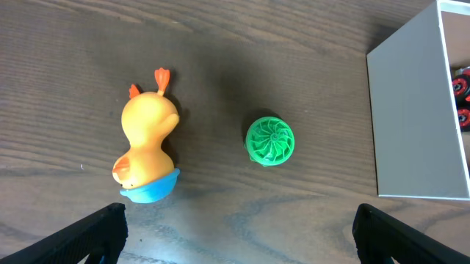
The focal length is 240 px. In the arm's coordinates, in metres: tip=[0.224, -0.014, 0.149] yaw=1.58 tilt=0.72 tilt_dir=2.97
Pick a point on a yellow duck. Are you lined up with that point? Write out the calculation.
Yellow duck: at (145, 173)
Going straight down, the gripper lands at: (211, 202)
Offset right in the image: about -0.059 m
Offset up in the image: about 0.026 m
Image right, in the arm's axes = (cos(yaw), sin(yaw)) = (cos(1.58), sin(1.58)) = (-0.009, 1.000)
Image up, in the arm's axes = (-sin(yaw), cos(yaw)) = (-1.000, -0.009)
Move = offset right * image right + offset up * image up = -0.059 * (-0.009, 1.000) + 0.026 * (-1.000, -0.009) = (-0.025, -0.059) m
New position = tip + move = (0.224, -0.014) + (-0.025, -0.059) = (0.199, -0.073) m
Distance to move = sqrt((-0.025)^2 + (-0.059)^2) = 0.064 m
Lined up (within 0.02 m)? 0.064 >= 0.02, so no
